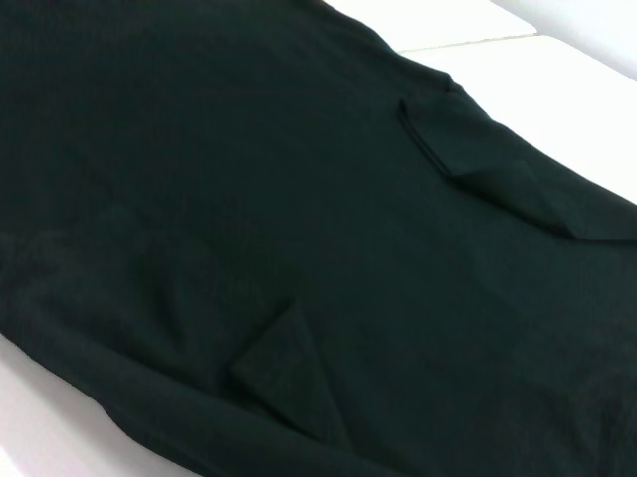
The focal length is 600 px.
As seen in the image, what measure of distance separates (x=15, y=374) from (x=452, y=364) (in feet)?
0.665

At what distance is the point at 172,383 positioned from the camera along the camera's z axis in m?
0.254

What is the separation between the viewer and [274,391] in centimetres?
26.7

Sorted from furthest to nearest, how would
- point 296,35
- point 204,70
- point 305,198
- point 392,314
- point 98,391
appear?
point 296,35
point 204,70
point 305,198
point 392,314
point 98,391

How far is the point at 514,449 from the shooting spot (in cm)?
28.3

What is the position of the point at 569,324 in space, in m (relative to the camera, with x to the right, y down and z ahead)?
(0.156, 0.050, 0.369)

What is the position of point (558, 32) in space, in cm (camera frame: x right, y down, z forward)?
(36.7, -31.3, 91.0)

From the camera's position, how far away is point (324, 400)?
0.271 meters

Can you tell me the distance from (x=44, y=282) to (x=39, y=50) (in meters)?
0.228

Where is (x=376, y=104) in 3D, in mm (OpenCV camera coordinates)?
(56, -118, 521)

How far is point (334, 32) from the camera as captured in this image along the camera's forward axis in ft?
2.002

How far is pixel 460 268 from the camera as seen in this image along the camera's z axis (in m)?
0.380

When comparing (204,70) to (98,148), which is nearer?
(98,148)

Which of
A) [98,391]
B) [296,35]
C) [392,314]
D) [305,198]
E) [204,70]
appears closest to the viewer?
[98,391]

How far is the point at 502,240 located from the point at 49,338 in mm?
294

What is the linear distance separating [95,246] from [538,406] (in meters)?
0.236

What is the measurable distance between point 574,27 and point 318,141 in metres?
0.630

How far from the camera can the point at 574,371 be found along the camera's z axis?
0.338 meters

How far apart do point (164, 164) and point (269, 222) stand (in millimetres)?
75

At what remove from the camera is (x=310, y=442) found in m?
0.252

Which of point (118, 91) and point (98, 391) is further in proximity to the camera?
point (118, 91)

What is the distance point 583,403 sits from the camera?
320mm

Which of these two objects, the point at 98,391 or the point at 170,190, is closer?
the point at 98,391
